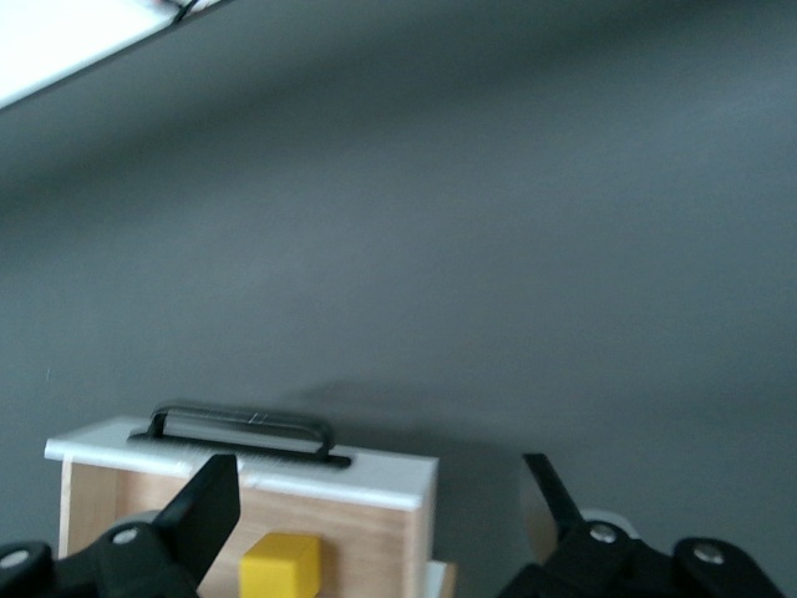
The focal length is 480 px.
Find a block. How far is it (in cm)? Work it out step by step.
Location: (280, 563)
Edges: (239, 564), (321, 564)
Apparent span = 321 - 239 = 82 px
Real span ≈ 7.0 cm
Depth = focal length · real span / apparent span = 480 · 7.0 / 82 = 41.0 cm
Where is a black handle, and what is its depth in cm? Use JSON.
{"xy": [243, 422], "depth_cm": 41.5}
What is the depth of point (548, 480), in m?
0.129
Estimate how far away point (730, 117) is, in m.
0.436
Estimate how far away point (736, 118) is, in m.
0.435
